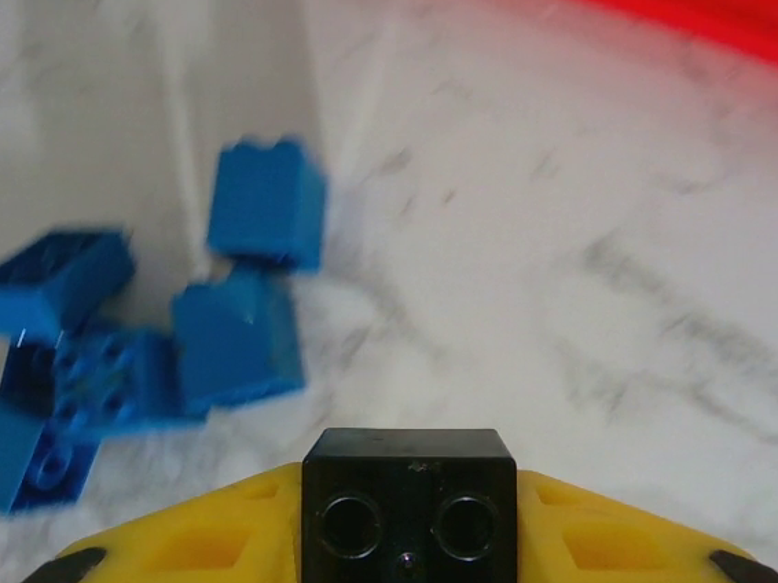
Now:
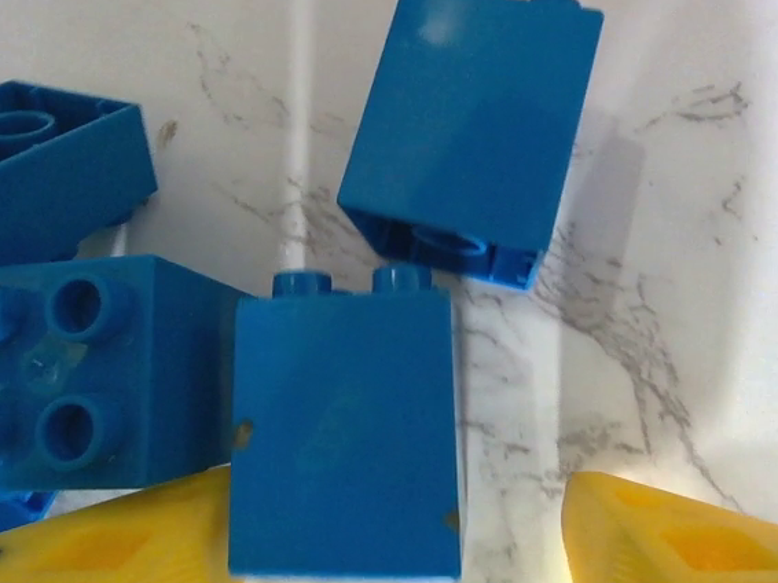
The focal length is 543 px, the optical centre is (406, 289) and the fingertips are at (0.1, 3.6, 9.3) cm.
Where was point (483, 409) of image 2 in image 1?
[308, 334]
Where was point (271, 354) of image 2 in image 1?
[189, 316]
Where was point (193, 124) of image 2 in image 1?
[140, 229]
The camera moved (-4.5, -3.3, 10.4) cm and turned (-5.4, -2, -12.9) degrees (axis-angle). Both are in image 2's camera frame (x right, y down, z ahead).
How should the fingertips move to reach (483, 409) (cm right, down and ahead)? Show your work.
Match in image 1: (308, 334)
Lens distortion: small
Without the rotation = (308, 334) rotated by (5.4, 2, 12.9) degrees = (326, 262)
Shift in x = 326 - 483 = -157 px
Pixels from centre = 326 - 406 = -80 px
Depth = (focal length * move right - pixels from centre * move ahead) / shift = (543 * (-4.5) - (-80) * 10.4) / (-157) = (-2443.5 - (-832)) / (-157) = -1611.5 / (-157) = 10.3 cm
Right of the camera = (x - centre x) * depth / focal length = (483 - 406) * 10.3 / 543 = 1.5 cm
Down from the camera = (y - centre y) * depth / focal length = (409 - 289) * 10.3 / 543 = 2.3 cm
Offset = (right, down, depth) - fingertips = (1.5, 2.3, 10.3) - (0.1, 3.6, 9.3) = (1.4, -1.3, 1.0) cm
If I closed now, would that point be between the fingertips? maybe
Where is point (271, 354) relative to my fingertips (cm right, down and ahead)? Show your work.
Match in image 1: (189, 316)
Lens distortion: small
Without the rotation = (189, 316) rotated by (5.4, 2, 12.9) degrees = (215, 219)
Shift in y = 219 - 354 = -135 px
Pixels from centre = 219 - 289 = -70 px
Depth = (focal length * move down - pixels from centre * move ahead) / shift = (543 * (-3.3) - (-70) * 10.4) / (-135) = (-1791.9 - (-728)) / (-135) = -1063.9 / (-135) = 7.9 cm
Right of the camera = (x - centre x) * depth / focal length = (271 - 406) * 7.9 / 543 = -2.0 cm
Down from the camera = (y - centre y) * depth / focal length = (354 - 289) * 7.9 / 543 = 0.9 cm
Offset = (right, down, depth) - fingertips = (-2.0, 0.9, 7.9) - (0.1, 3.6, 9.3) = (-2.1, -2.7, -1.4) cm
If I closed now, would that point be between the fingertips? no
